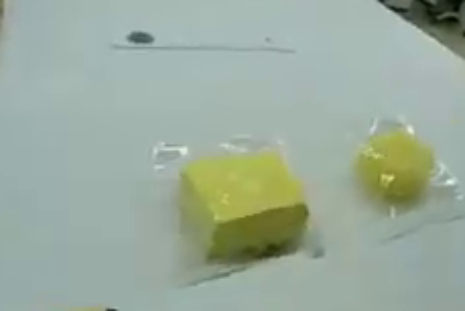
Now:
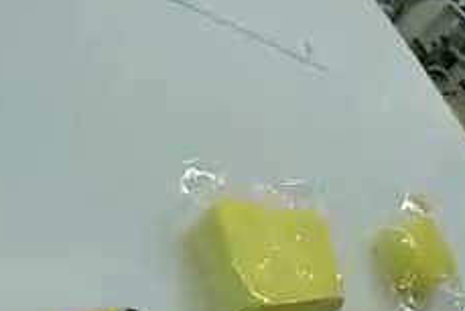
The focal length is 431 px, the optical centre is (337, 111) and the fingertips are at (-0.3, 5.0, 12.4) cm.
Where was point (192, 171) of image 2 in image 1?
[159, 150]
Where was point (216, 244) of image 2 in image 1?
[191, 195]
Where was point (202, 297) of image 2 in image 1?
[191, 235]
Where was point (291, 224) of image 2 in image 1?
[250, 164]
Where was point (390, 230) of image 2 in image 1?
[362, 149]
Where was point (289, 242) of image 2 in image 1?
[249, 176]
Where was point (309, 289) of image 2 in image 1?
[268, 202]
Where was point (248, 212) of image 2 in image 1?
[211, 166]
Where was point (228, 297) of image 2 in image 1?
[206, 228]
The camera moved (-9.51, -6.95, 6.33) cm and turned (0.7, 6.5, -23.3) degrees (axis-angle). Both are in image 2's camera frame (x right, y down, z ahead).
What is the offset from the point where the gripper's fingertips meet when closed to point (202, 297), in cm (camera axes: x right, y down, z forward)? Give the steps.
Same point in image 1: (191, 235)
Lens distortion: too large to triangulate
Depth ≈ 23.7 cm
Right of the camera ≈ -8.3 cm
Down from the camera ≈ 11.4 cm
From the fingertips = (right, down, depth) - fingertips = (-8.3, 11.4, 23.7) - (-0.3, 5.0, 12.4) = (-8.0, 6.4, 11.3) cm
Would the fingertips close on that exact spot? no
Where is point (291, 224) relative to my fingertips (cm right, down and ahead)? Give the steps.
Same point in image 1: (250, 164)
Lens distortion: small
Without the rotation = (250, 164) rotated by (-0.7, -6.5, 23.3) degrees = (183, 121)
Disparity in x = 183 - 291 = -108 px
Pixels from centre = 183 - 337 = -154 px
Depth = (focal length · move right - pixels from centre · move ahead) / disparity = (431 · (-9.51) - (-154) · 6.33) / (-108) = (-4098.81 - (-974.82)) / (-108) = -3123.99 / (-108) = 28.9 cm
Right of the camera ≈ -3.2 cm
Down from the camera ≈ 7.8 cm
From the fingertips = (right, down, depth) - fingertips = (-3.2, 7.8, 28.9) - (-0.3, 5.0, 12.4) = (-2.9, 2.8, 16.5) cm
Would the fingertips close on that exact spot? no
